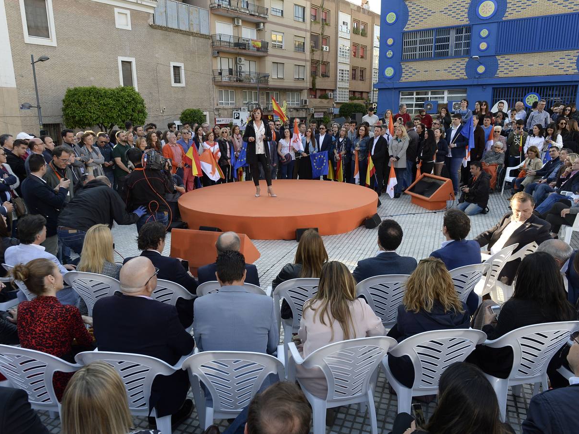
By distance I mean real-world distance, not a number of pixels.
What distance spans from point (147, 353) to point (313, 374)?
106cm

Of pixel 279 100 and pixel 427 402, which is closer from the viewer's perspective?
pixel 427 402

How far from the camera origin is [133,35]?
87.0 ft

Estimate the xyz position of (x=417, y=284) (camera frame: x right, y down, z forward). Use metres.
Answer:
(0.85, 0.45, 2.75)

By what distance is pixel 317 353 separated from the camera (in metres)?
2.38

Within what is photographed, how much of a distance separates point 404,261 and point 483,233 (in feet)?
7.71

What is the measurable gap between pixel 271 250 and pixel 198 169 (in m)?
3.95

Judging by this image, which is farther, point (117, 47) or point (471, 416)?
point (117, 47)

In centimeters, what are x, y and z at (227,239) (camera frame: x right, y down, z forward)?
(-56, 20, 360)

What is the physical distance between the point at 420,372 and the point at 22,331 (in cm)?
257

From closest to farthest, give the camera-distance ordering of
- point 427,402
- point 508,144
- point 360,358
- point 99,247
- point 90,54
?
point 360,358
point 427,402
point 99,247
point 508,144
point 90,54

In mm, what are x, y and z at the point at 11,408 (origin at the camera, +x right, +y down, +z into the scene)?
(-1177, 811, 1692)

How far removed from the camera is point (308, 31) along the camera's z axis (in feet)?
132

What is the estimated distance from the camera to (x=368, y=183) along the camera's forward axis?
10476mm

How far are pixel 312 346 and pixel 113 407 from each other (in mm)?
1400

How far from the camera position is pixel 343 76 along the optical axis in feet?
148

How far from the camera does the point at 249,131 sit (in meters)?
7.79

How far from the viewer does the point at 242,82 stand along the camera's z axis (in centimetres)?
3462

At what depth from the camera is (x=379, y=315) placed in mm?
3612

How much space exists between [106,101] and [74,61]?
3445 millimetres

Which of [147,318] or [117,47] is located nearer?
[147,318]

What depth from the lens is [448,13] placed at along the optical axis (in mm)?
22334

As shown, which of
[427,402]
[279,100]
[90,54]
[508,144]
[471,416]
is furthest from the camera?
[279,100]
